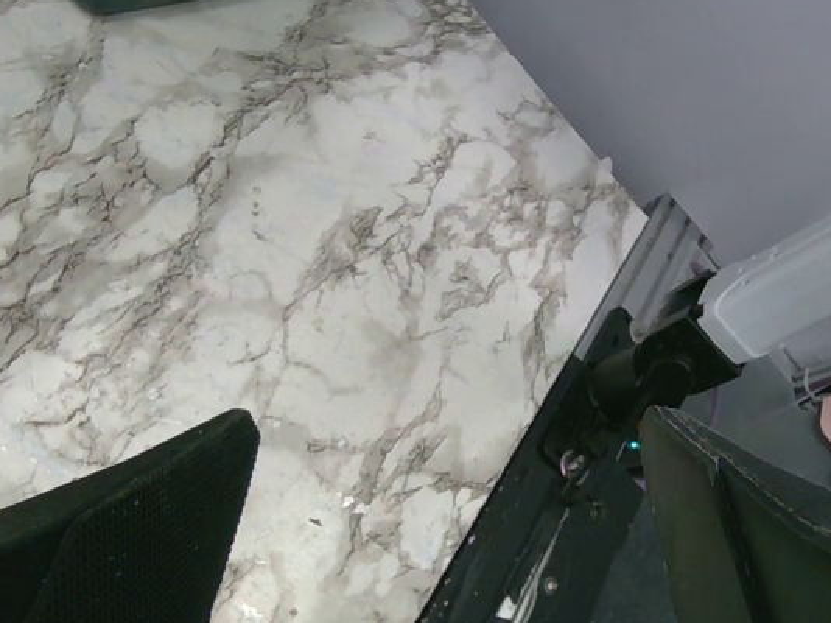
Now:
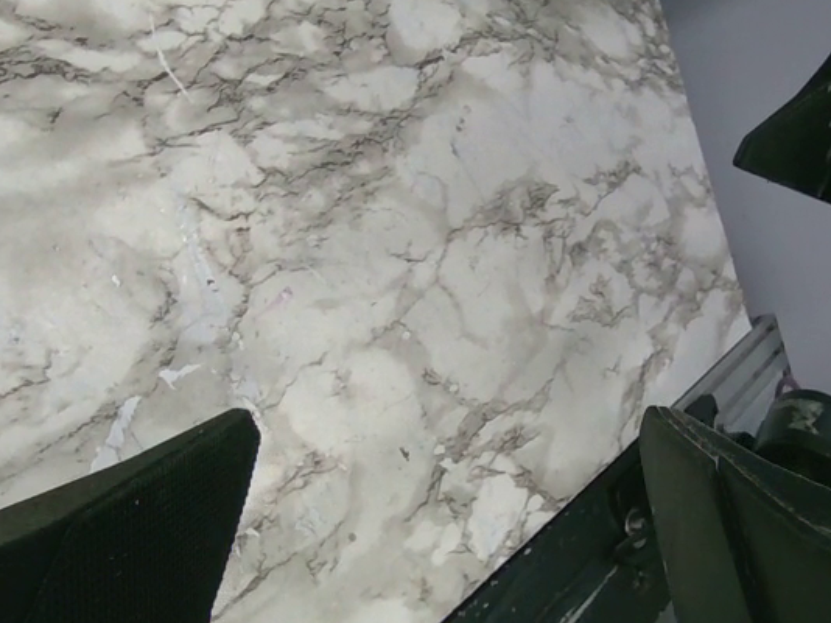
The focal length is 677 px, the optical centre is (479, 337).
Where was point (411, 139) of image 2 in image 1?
[211, 251]
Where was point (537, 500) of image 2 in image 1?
[465, 493]
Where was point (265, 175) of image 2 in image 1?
[84, 365]
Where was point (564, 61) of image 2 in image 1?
[343, 82]
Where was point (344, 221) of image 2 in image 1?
[176, 361]
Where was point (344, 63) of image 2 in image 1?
[116, 223]
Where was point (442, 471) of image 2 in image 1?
[358, 516]
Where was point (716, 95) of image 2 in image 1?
[524, 16]
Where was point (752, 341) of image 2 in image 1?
[654, 228]
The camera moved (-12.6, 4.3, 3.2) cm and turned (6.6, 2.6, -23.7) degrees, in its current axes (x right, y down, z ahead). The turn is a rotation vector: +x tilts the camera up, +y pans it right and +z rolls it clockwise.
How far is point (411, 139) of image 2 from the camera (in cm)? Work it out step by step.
In image 1: (211, 251)
Lens distortion: small
Without the rotation = (211, 251) rotated by (-6.6, -2.6, 23.7) degrees = (222, 220)
Disparity in x = 222 - 411 = -189 px
Pixels from centre = 222 - 479 = -257 px
Depth = (focal length · move right - pixels from centre · move ahead) / disparity = (677 · (-12.6) - (-257) · 3.2) / (-189) = (-8530.2 - (-822.4)) / (-189) = -7707.8 / (-189) = 40.8 cm
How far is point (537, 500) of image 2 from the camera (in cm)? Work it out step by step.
In image 1: (465, 493)
Lens distortion: small
Without the rotation = (465, 493) rotated by (-6.6, -2.6, 23.7) degrees = (354, 550)
Disparity in x = 354 - 537 = -183 px
Pixels from centre = 354 - 479 = -125 px
Depth = (focal length · move right - pixels from centre · move ahead) / disparity = (677 · (-12.6) - (-125) · 3.2) / (-183) = (-8530.2 - (-400)) / (-183) = -8130.2 / (-183) = 44.4 cm
